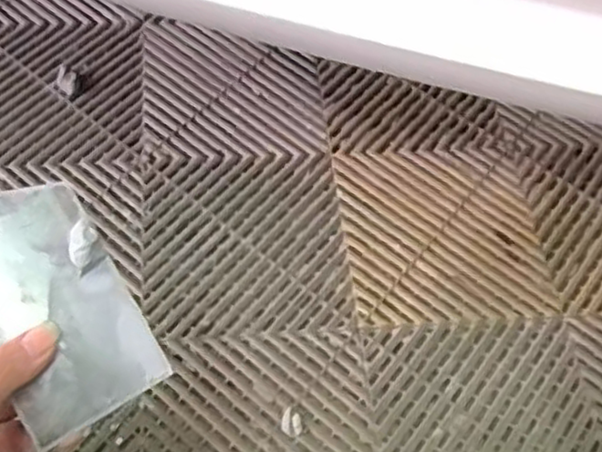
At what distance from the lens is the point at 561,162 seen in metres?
0.80

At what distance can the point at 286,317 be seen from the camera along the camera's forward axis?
68.7 cm

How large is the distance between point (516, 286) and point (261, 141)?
30.4 cm

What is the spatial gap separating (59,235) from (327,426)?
36.3 centimetres

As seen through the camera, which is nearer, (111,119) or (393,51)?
(111,119)

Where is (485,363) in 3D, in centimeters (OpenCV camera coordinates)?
(17.3, 12.9, 68.3)

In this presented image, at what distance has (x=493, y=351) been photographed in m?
0.69

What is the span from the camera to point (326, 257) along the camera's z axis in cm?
72.2

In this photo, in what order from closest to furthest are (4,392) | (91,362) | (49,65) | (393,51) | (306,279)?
(4,392) → (91,362) → (306,279) → (49,65) → (393,51)

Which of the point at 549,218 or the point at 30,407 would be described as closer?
the point at 30,407

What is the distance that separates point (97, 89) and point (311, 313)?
35.2 centimetres

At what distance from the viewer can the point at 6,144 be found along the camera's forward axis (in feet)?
2.42

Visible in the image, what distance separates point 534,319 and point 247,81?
397 mm

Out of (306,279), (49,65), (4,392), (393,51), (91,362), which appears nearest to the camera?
(4,392)

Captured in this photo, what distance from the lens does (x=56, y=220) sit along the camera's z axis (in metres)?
0.36

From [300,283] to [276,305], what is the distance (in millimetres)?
33

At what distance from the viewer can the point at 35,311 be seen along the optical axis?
0.35m

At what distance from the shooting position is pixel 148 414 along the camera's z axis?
2.066 ft

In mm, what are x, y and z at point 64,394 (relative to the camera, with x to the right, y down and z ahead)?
(-120, 85, 353)

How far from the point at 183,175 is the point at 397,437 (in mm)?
337

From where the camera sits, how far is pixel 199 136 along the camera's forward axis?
0.77 meters

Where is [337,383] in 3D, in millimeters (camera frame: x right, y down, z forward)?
(33, 145, 664)
